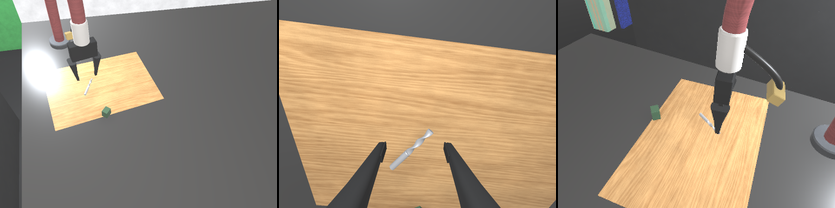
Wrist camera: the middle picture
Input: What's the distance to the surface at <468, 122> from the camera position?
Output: Approximately 15.8 centimeters
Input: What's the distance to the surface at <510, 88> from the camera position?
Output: Approximately 14.0 centimeters
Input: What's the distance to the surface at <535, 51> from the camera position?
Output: Approximately 12.6 centimeters
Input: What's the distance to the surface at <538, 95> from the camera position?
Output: Approximately 14.3 centimeters
